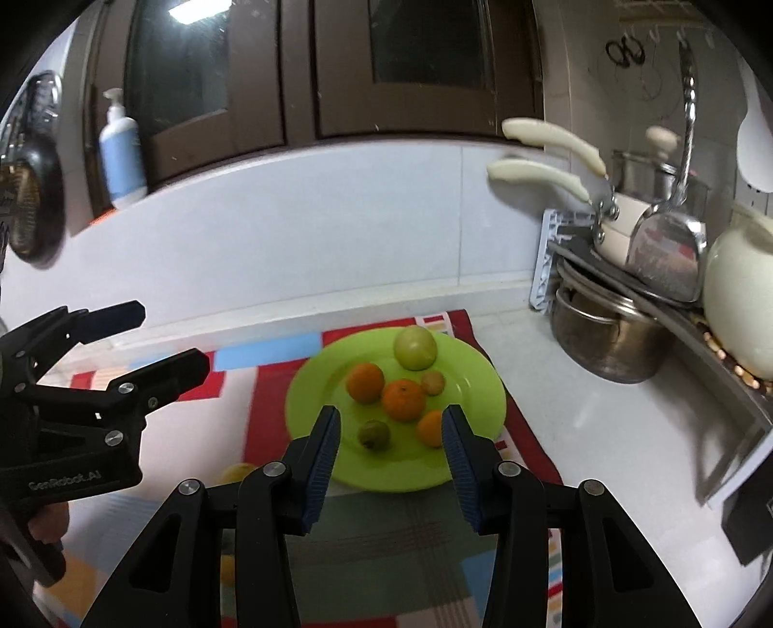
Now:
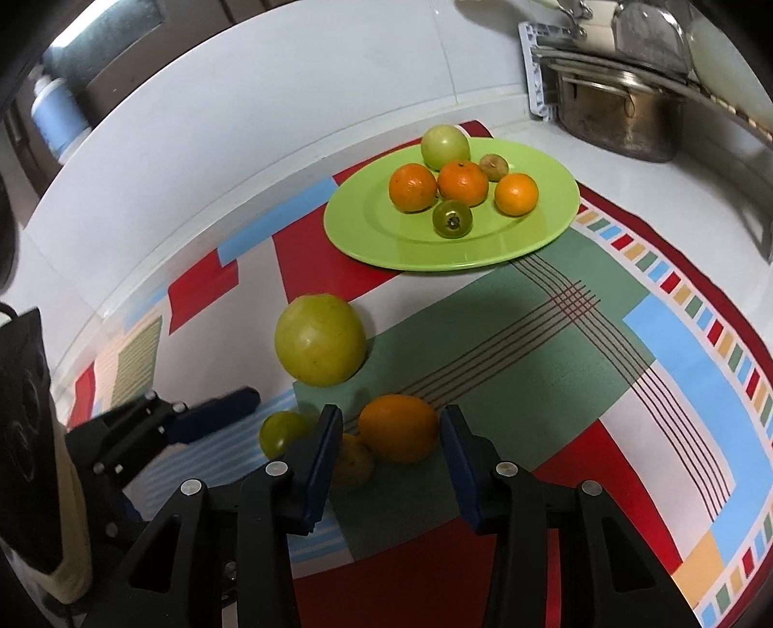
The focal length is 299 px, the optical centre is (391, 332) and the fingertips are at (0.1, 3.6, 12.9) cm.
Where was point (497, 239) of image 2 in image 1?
[399, 467]
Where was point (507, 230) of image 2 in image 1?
[412, 460]
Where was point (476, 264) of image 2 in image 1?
[368, 487]
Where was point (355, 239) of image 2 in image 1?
[301, 416]
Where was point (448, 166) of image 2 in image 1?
[394, 384]
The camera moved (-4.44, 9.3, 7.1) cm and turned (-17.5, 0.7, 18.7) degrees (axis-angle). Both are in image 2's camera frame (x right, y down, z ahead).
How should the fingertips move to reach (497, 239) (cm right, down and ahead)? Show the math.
Match in image 1: (399, 467)
Lens distortion: too large to triangulate
Estimated depth ≈ 18.1 cm
Right of the camera ≈ 7.0 cm
Down from the camera ≈ -6.1 cm
Offset = (right, down, depth) − fingertips = (7.0, -6.1, 18.1) − (0.1, 3.6, 12.9) = (6.9, -9.7, 5.2) cm
Between the fingers? no
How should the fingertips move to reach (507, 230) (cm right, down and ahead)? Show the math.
Match in image 1: (412, 460)
Lens distortion: too large to triangulate
Estimated depth ≈ 18.8 cm
Right of the camera ≈ 8.1 cm
Down from the camera ≈ -7.1 cm
Offset = (right, down, depth) − fingertips = (8.1, -7.1, 18.8) − (0.1, 3.6, 12.9) = (8.0, -10.7, 5.9) cm
Between the fingers? no
